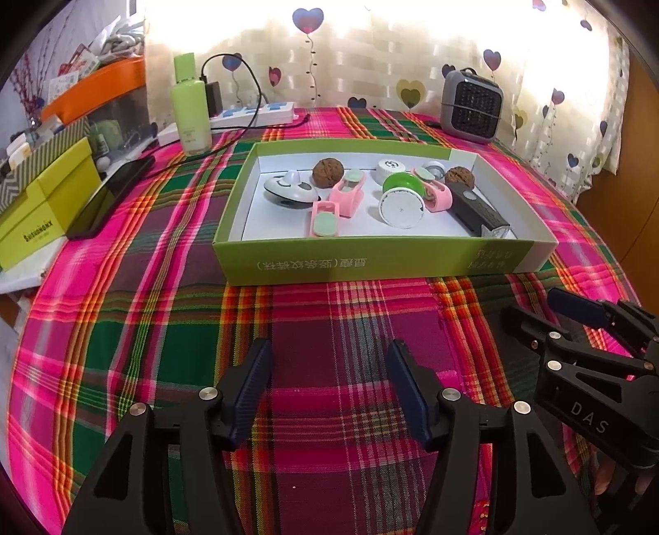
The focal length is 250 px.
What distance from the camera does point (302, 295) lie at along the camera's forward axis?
144 millimetres

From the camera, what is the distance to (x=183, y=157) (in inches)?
11.41

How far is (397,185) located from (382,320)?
4.17 inches

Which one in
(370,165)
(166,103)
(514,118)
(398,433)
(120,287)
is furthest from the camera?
(514,118)

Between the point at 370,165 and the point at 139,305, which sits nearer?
the point at 139,305

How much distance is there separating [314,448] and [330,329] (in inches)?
2.44

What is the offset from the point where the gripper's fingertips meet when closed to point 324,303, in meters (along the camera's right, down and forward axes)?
(-0.002, -0.022, 0.011)

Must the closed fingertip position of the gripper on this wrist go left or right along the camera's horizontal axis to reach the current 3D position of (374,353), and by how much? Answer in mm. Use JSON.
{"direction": "right", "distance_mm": 23}

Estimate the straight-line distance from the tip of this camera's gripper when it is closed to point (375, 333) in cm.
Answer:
2.5

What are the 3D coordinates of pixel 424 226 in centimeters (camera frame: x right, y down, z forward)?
(7.5, -4.2, 18.7)

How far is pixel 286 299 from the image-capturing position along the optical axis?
0.143 metres

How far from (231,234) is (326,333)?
0.272 feet

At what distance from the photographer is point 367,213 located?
19.4 centimetres

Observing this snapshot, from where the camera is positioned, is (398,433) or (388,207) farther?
(388,207)

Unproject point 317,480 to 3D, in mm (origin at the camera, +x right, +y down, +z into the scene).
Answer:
(-5, 86, 84)

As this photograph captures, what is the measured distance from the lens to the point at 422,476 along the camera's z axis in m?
0.083

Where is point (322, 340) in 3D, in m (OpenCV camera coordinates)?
(-0.003, 0.031, 0.128)

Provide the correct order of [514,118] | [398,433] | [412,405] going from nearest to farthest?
[412,405]
[398,433]
[514,118]

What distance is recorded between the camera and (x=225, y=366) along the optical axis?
0.117 metres

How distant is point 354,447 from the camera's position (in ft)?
0.310

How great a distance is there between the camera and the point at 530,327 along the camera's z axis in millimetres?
107

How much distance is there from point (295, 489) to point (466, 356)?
0.110 metres

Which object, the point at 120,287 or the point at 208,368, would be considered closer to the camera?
the point at 208,368

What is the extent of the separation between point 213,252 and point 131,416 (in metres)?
0.129

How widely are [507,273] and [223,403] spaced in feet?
0.635

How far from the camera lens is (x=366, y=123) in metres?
0.365

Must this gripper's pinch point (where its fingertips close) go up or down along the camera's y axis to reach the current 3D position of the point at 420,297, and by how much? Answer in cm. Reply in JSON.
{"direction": "up", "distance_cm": 2.4}
